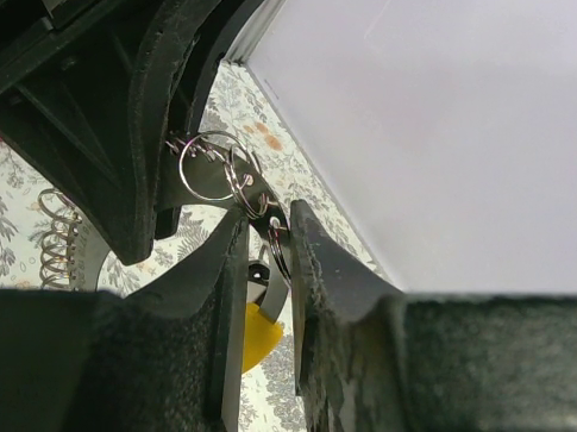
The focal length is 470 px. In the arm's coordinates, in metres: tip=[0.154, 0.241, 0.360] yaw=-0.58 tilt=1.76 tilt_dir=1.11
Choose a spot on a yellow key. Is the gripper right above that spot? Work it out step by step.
Yellow key: pixel (262, 333)
Spot straight below the gripper: (270, 209)
Error right in the picture ≈ 0.017 m
Error up in the picture ≈ -0.020 m
Picture right, in the arm's axes = (cos(yaw), sin(yaw)) = (cos(-0.58), sin(-0.58)) = (0.836, -0.548)
Picture up, in the arm's axes = (-sin(yaw), cos(yaw)) = (0.548, 0.836)
Move = error right × picture right + error up × picture up = 0.017 × (0.836, -0.548) + (-0.020) × (0.548, 0.836) = (0.003, -0.026) m
Target = tip + move = (0.154, 0.241) + (0.003, -0.026) = (0.157, 0.215) m
Length of the move = √(0.003² + (-0.026)²) = 0.026 m
Lined up (within 0.02 m)? 0.026 ≥ 0.02, so no
